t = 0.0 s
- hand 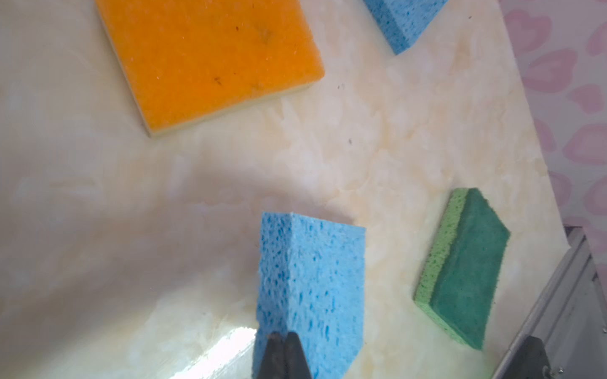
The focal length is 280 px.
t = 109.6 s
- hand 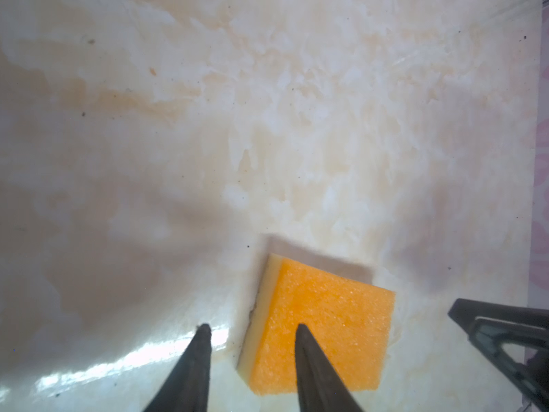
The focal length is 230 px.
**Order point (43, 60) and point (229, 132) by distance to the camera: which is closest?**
point (43, 60)

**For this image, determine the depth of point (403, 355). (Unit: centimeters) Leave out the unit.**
24.1

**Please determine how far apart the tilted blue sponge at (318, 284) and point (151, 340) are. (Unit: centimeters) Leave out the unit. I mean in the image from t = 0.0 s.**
9.3

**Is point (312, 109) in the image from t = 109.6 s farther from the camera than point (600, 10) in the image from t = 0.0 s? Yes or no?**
no

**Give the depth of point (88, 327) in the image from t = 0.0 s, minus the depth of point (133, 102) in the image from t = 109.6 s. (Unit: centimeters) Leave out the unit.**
2.1

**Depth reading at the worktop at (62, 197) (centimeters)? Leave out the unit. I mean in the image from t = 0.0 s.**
12.3

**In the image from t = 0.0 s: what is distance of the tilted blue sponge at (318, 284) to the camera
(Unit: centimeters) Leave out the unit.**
11.8

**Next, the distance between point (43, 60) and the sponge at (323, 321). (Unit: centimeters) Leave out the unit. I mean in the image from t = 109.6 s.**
18.8

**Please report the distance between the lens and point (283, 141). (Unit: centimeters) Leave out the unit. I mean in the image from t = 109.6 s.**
15.3

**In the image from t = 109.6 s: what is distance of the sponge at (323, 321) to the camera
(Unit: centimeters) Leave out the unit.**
15.0

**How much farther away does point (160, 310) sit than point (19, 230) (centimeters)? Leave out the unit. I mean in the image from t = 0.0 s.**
2.8

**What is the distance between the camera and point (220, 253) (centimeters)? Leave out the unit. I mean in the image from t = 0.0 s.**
16.1

